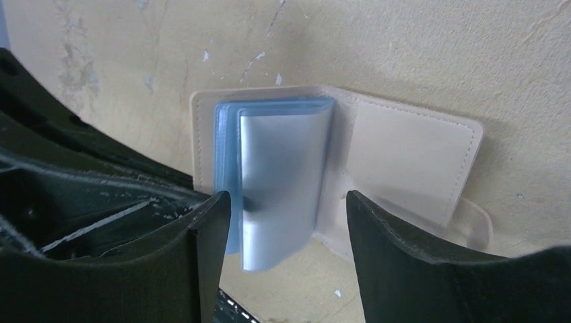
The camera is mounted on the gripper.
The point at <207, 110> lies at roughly 14 centimetres from the camera.
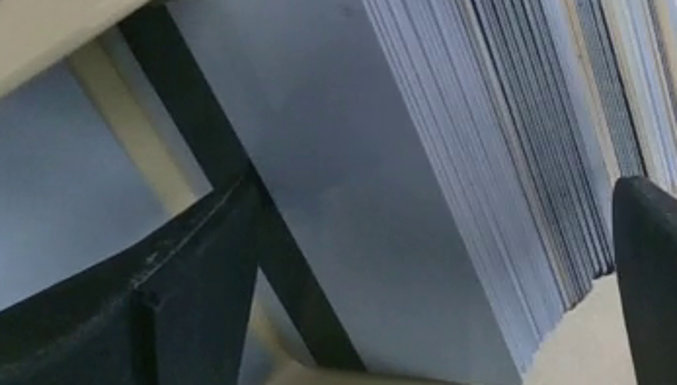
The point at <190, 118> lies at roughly 15 centimetres from the camera.
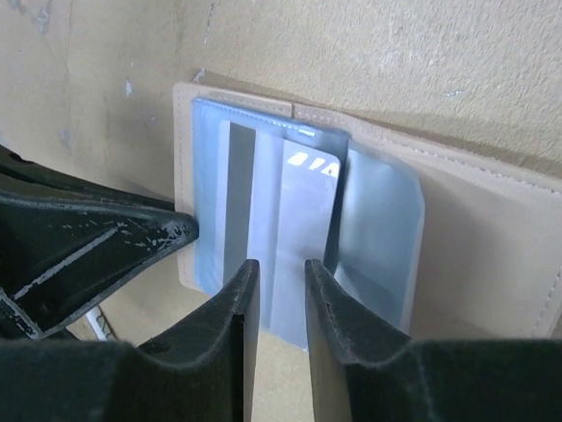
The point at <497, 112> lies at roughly 12 centimetres from the camera.
